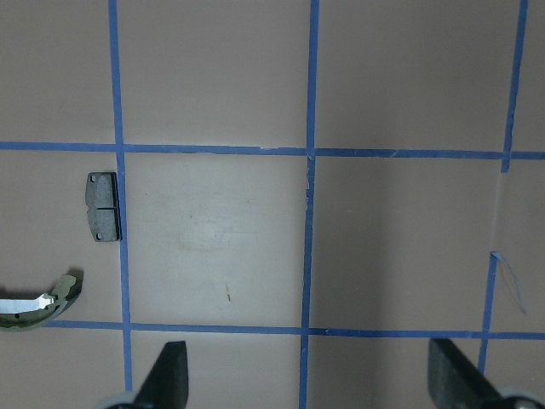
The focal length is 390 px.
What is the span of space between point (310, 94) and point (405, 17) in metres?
0.141

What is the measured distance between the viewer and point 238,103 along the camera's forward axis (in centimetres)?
48.3

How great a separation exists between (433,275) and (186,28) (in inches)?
17.14

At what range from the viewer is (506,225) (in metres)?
0.502

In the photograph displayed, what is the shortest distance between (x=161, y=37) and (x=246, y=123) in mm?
143

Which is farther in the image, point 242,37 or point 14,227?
point 14,227

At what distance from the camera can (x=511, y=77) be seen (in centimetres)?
47.3

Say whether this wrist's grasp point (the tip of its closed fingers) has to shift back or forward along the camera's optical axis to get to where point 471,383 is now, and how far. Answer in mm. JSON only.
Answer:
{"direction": "back", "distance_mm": 47}

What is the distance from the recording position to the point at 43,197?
0.506m

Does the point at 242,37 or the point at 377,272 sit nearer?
the point at 242,37

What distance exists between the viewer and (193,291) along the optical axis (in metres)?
0.523

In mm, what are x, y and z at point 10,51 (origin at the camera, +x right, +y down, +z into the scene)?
(-321, -188, 478)

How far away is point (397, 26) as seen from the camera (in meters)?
0.466

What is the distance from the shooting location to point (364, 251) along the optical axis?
0.511m

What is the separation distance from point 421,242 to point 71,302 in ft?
1.508

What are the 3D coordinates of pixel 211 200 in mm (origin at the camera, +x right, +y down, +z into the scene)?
(-80, -7, 503)

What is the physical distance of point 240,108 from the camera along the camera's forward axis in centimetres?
48.4

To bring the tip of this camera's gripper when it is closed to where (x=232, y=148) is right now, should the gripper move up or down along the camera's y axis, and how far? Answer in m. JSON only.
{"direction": "up", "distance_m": 0.129}

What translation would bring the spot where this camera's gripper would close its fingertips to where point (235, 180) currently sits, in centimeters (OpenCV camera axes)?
(-6.2, -9.0, 33.8)

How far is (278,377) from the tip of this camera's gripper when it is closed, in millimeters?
421

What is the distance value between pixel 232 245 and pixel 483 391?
1.373 ft

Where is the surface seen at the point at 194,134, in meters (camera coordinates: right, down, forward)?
(-0.099, -0.089, 0.490)

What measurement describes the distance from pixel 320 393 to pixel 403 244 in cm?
23.4

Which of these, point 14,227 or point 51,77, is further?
point 14,227

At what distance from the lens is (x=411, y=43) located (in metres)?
0.468
